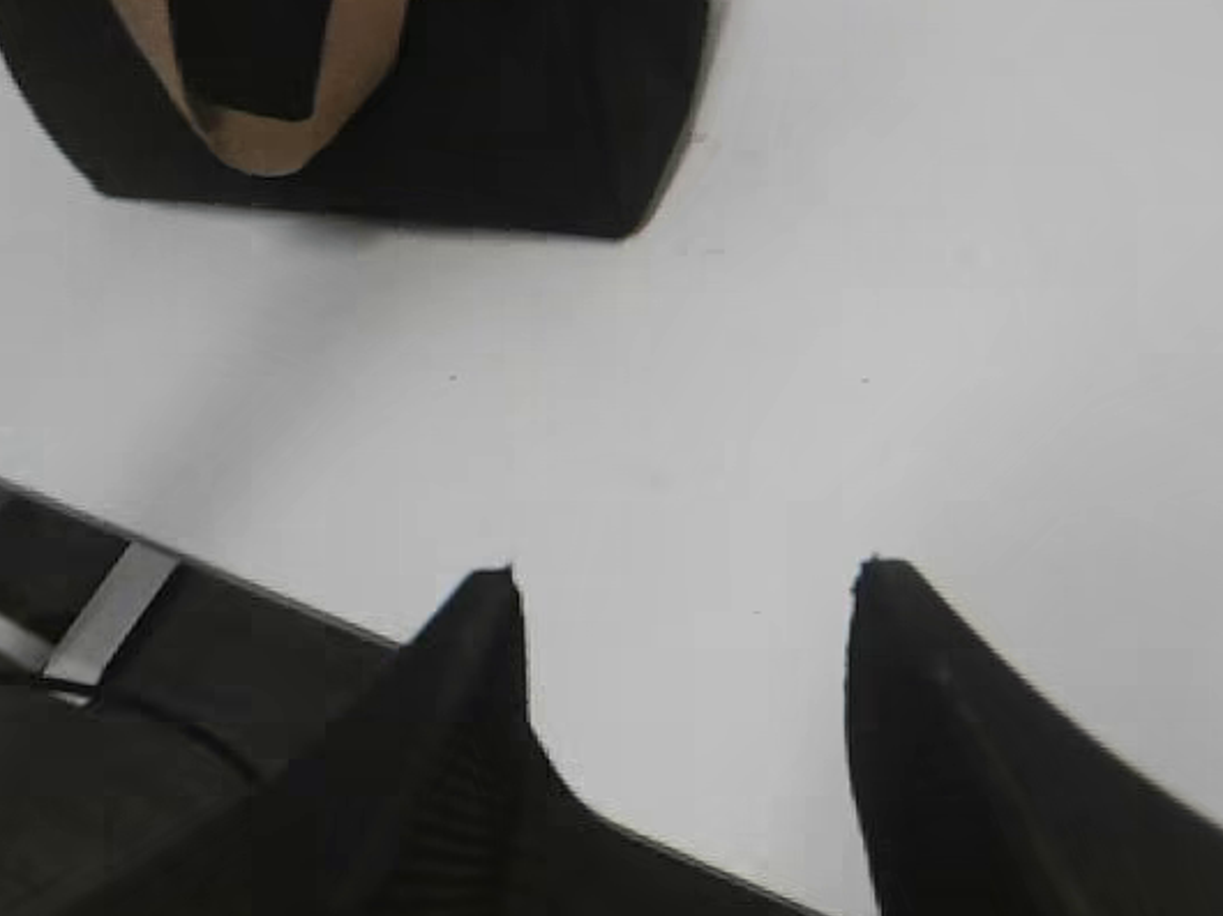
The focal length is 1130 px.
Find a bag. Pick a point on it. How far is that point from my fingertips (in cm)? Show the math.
Where the fingertips would meet: at (688, 659), depth ≈ 12.1 cm
Bag: at (488, 72), depth ≈ 38.2 cm
Ahead = object depth − fingertip depth = 38.2 − 12.1 = 26.1 cm
Right of the fingertips ≈ -7.0 cm
Down from the fingertips ≈ -14.3 cm
Distance = √(ahead² + right² + down²) = √(26.1² + (-7.0)² + (-14.3)²) = 30.6 cm
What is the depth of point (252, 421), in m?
0.41
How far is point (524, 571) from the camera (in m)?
0.37
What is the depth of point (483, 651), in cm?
9.7
